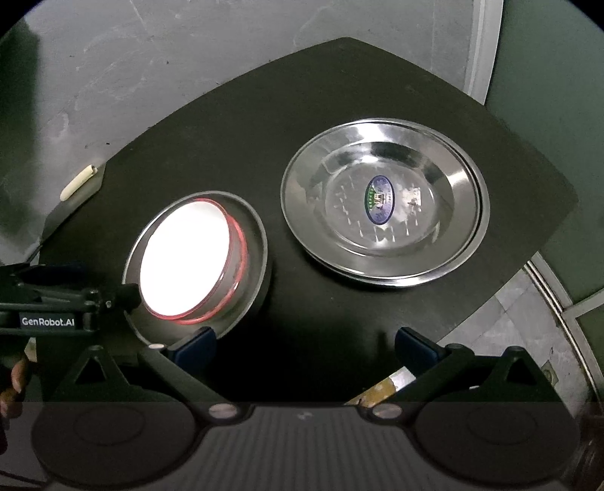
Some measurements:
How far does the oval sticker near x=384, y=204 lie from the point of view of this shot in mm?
around 221 mm
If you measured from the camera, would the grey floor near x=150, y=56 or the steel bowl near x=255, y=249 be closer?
the steel bowl
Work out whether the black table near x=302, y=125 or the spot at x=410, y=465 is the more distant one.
the black table near x=302, y=125
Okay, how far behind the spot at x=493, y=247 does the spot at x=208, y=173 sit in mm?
around 80 mm
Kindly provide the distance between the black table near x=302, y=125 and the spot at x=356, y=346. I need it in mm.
around 247 mm
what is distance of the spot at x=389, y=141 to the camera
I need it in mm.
around 230 mm
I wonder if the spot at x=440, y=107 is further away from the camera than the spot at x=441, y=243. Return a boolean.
true
